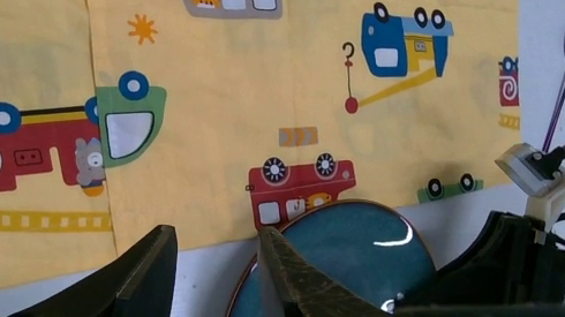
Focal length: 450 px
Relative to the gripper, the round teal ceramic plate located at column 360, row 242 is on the right.
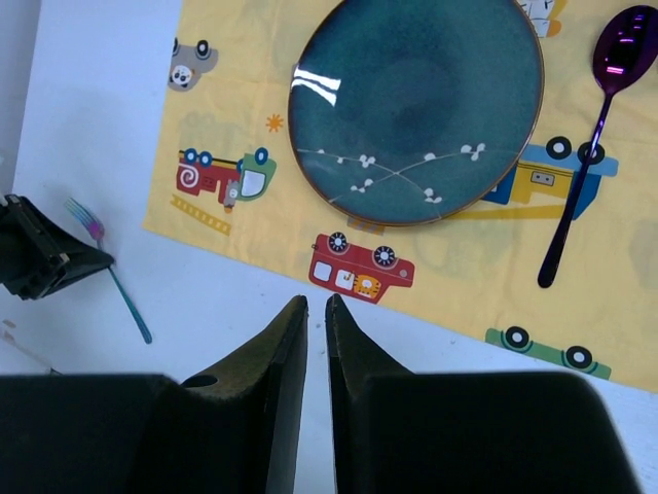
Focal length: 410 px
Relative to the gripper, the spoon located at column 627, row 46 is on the right.
